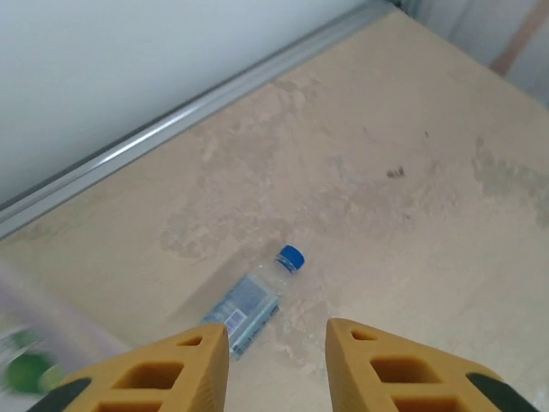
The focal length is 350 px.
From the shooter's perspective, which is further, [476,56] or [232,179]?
[476,56]

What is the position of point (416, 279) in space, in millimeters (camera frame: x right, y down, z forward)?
(187, 98, 465)

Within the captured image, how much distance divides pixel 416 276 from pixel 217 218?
28.1cm

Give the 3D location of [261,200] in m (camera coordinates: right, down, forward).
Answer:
(-0.018, -0.008, 0.510)

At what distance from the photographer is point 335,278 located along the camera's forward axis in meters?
0.46

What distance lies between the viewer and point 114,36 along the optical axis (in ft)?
1.56

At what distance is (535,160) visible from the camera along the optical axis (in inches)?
22.20

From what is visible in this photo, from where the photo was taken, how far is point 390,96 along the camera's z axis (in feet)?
2.02

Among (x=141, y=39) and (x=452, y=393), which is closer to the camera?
(x=452, y=393)

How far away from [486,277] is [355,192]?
8.18 inches

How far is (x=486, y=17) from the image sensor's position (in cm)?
67.5

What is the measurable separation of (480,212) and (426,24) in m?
0.48

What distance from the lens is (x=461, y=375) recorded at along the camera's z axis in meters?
0.06

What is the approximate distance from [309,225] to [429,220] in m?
0.17

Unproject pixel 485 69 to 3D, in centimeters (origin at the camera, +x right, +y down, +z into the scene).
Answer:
(39.7, -25.6, 65.8)

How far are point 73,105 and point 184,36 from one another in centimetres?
19.7

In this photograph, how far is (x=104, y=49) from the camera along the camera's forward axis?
0.48 metres

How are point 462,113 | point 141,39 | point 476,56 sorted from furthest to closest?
point 476,56, point 462,113, point 141,39

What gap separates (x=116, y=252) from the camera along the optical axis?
46.6 centimetres

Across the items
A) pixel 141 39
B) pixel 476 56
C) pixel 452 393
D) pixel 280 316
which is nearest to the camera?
pixel 452 393

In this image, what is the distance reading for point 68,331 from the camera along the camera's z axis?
0.14 metres

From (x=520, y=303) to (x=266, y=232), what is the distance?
34.6 cm
